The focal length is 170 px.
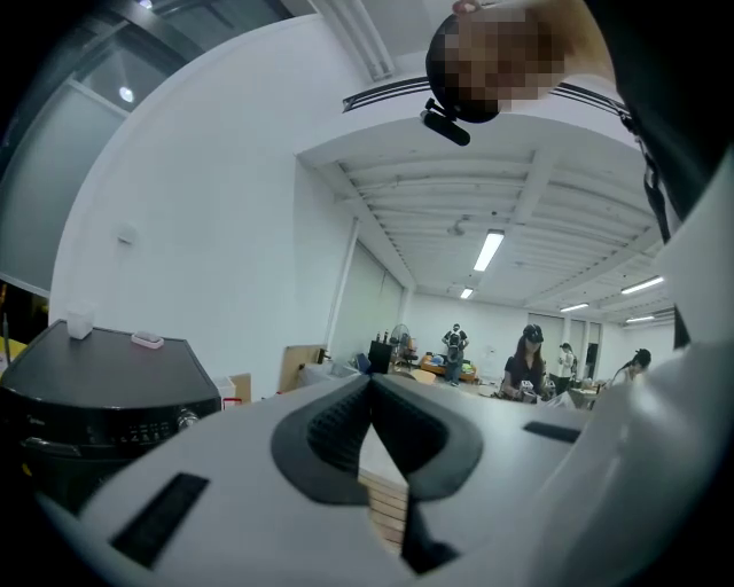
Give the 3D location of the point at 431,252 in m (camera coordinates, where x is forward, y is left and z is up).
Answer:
(3.040, -1.200, 0.720)

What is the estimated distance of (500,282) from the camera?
342.4 centimetres

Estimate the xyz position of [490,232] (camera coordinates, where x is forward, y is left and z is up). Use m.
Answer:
(1.508, -1.268, 0.613)

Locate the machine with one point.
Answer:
(103,390)

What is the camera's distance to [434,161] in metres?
1.24

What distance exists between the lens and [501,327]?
4474 millimetres

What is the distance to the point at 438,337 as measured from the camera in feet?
16.79

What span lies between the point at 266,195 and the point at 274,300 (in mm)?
806

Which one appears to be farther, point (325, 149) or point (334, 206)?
point (334, 206)

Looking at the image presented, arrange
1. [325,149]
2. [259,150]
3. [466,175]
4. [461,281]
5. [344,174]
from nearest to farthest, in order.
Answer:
[259,150] → [325,149] → [466,175] → [344,174] → [461,281]

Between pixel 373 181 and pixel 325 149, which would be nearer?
pixel 325 149

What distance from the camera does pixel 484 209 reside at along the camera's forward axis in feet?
5.20

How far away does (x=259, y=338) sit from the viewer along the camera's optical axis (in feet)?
3.90

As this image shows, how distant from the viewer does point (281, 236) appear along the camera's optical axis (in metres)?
1.26

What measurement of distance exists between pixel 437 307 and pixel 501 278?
2.37 metres

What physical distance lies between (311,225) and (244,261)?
0.72 meters

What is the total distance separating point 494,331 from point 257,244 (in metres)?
6.02

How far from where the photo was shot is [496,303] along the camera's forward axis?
468.8 centimetres
